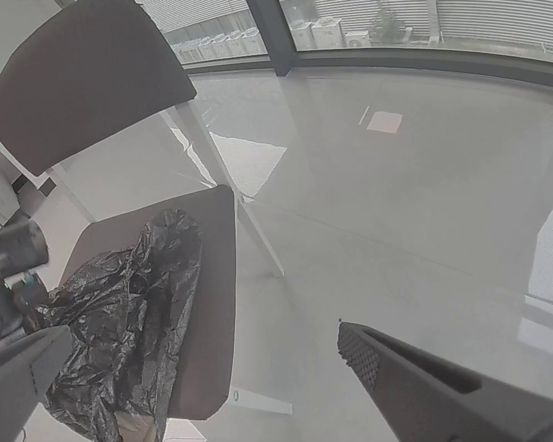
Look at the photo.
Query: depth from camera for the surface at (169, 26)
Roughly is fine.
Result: 170 cm.
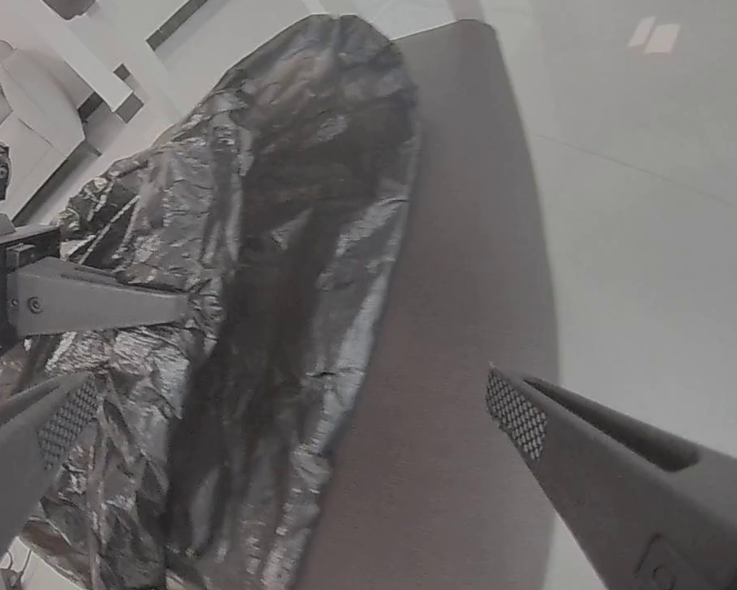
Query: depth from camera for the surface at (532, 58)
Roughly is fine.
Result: 77 cm.
